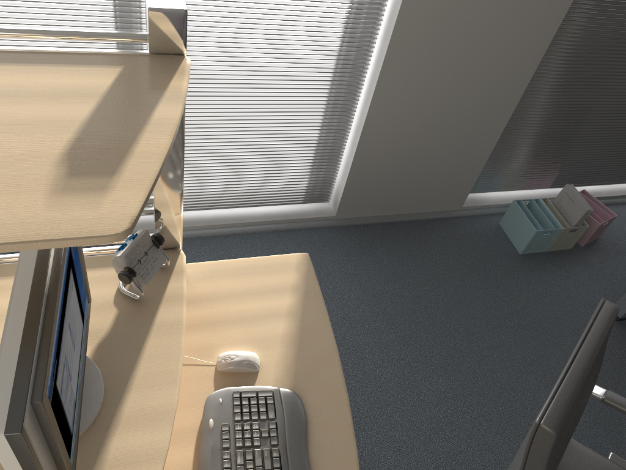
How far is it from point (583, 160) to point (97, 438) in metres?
3.14

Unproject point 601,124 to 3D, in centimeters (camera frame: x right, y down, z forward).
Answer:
(164, -63, 308)

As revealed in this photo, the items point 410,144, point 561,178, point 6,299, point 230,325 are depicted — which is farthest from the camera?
point 561,178

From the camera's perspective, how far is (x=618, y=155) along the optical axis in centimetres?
336

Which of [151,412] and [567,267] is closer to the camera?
[151,412]

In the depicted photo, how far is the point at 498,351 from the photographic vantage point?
2578 millimetres

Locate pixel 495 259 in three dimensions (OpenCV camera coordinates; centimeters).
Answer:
(101, 14, 301)

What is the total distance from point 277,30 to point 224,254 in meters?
1.10

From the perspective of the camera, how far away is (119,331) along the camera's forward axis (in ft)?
4.23

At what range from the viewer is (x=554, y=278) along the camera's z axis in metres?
2.99

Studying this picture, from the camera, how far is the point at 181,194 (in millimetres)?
1352

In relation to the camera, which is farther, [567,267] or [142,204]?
[567,267]

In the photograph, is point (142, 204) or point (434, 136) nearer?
point (142, 204)

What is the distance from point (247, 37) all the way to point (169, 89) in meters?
1.21

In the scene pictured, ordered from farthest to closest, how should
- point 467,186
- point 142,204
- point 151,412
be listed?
point 467,186 > point 151,412 > point 142,204

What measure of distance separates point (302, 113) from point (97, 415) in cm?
164

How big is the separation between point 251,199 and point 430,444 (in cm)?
141

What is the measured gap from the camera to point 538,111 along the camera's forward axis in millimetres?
2854

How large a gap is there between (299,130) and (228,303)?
1.16 metres

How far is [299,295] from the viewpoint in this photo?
166 cm

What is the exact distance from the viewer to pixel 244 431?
1.32 metres

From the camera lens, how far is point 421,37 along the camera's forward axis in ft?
7.32

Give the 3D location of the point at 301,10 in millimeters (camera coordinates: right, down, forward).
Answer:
(-43, -856, 2065)
